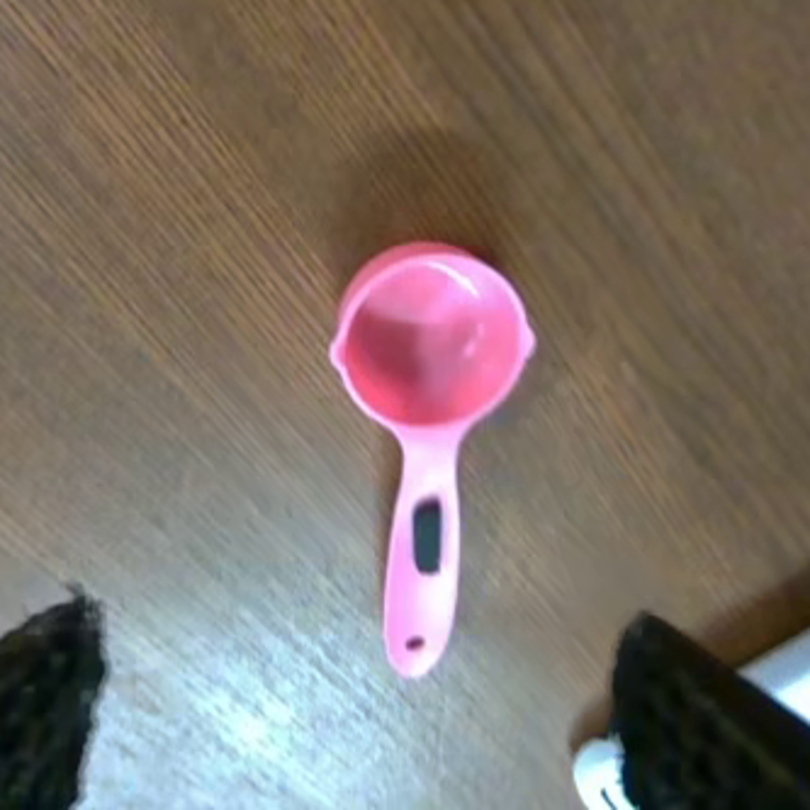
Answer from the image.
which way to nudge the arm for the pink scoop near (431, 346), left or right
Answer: Easy: right.
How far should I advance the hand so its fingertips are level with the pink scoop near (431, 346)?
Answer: Around 0.12 m forward.
